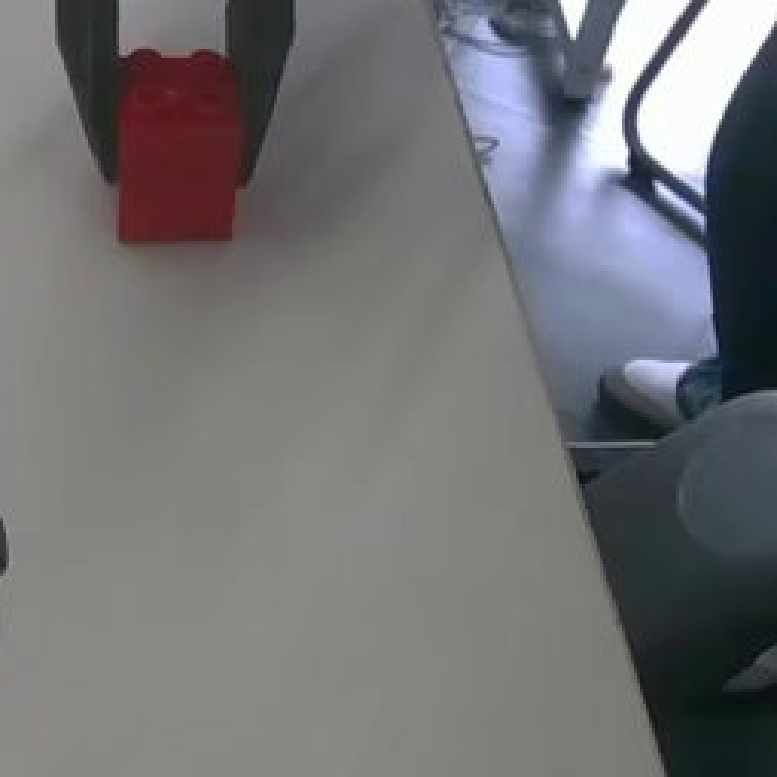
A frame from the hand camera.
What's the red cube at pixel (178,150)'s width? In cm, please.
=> 3.0 centimeters, roughly.
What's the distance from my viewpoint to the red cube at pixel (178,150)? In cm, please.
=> Looks like 29.6 centimeters.
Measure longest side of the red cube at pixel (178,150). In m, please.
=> Roughly 0.047 meters at its longest.
